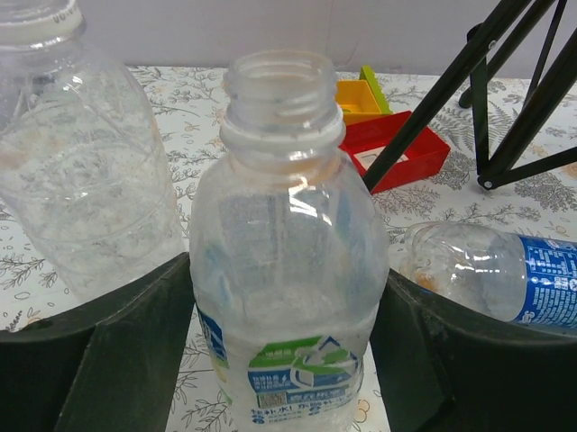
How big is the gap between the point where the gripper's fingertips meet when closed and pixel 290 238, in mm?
45

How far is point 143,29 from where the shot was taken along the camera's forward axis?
0.427m

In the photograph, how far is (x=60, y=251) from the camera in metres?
0.143

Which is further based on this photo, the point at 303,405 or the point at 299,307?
the point at 303,405

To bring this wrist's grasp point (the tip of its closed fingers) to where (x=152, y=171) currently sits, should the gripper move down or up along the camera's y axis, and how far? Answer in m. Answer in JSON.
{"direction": "up", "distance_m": 0.038}

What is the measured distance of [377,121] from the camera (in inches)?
13.61

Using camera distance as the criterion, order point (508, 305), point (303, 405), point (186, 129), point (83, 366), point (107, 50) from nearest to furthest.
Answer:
point (83, 366) → point (303, 405) → point (508, 305) → point (186, 129) → point (107, 50)

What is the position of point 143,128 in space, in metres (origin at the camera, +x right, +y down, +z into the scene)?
(-0.052, -0.034, 0.133)

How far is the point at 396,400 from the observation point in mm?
101

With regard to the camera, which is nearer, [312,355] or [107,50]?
[312,355]

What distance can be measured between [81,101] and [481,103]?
10.11 inches

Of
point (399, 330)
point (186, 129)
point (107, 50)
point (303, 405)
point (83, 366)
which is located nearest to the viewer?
point (83, 366)

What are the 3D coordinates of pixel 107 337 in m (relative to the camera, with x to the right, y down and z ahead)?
(-0.036, 0.025, 0.074)

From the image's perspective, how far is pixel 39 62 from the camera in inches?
4.02

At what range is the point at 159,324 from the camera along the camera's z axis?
0.340 feet

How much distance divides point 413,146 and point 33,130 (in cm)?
31.8

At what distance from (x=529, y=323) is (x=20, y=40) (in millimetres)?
287

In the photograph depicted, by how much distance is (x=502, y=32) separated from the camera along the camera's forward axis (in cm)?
19.4

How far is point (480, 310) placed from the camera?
23.8 cm

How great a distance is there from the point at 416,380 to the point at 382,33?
45.7 centimetres

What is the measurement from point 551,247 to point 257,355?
21.2 centimetres

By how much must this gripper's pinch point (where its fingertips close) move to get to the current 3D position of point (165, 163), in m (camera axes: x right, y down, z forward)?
(-0.050, -0.043, 0.006)

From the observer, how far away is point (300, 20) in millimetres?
426

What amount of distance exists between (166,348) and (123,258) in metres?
0.063

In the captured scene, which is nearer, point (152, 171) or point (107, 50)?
point (152, 171)

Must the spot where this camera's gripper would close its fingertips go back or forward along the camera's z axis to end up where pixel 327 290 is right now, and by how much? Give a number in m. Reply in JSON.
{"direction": "back", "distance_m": 0.042}

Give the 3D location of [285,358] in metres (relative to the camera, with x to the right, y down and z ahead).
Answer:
(0.001, 0.044, 0.110)
